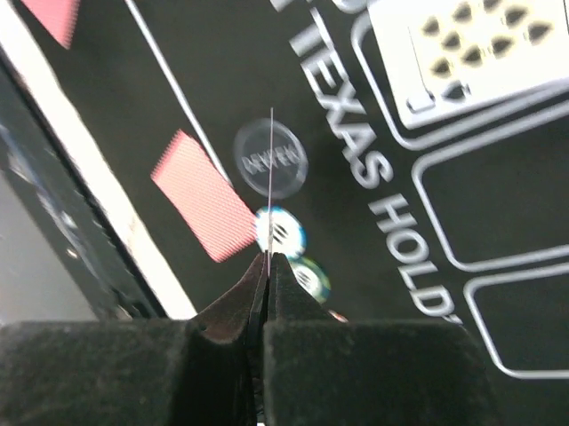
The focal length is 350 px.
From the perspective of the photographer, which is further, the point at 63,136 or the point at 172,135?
the point at 63,136

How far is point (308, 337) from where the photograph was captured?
0.033 metres

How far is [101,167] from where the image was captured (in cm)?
32.6

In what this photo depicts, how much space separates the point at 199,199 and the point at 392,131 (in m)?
0.161

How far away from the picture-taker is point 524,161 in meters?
0.167

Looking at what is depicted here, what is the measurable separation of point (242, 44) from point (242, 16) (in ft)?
0.050

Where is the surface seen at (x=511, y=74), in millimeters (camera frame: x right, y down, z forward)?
(101, -64, 155)

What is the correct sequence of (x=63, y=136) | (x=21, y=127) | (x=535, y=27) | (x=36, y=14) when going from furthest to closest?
(x=21, y=127)
(x=63, y=136)
(x=36, y=14)
(x=535, y=27)

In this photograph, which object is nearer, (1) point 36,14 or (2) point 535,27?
(2) point 535,27

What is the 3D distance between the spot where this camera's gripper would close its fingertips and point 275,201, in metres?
0.102

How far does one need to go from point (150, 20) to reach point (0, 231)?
17.66 inches

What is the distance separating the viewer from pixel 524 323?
0.651 ft

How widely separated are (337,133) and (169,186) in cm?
15.7

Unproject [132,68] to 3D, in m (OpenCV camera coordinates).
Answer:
(-0.116, -0.110, 0.259)

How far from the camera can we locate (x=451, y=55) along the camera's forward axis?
0.535 feet

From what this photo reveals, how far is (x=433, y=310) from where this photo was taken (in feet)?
0.731

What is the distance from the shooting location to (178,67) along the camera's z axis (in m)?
0.239

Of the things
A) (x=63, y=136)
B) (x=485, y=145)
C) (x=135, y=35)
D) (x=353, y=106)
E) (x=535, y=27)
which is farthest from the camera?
(x=63, y=136)

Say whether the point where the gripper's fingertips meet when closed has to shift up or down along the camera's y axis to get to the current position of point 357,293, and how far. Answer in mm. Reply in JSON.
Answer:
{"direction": "down", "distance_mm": 35}

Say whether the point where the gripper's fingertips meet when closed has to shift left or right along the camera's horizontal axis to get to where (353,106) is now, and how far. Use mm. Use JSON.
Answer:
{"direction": "right", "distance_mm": 43}

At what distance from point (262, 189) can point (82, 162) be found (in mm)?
208

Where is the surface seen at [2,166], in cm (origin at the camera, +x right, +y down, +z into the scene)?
(-34.5, -6.0, 41.6)

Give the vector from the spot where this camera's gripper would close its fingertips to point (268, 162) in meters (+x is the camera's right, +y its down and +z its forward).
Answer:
(-0.007, -0.055, 0.086)

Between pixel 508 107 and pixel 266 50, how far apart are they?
0.435 feet

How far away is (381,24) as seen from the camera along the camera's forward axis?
171 mm

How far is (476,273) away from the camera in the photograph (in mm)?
200

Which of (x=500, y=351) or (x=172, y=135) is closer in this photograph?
(x=500, y=351)
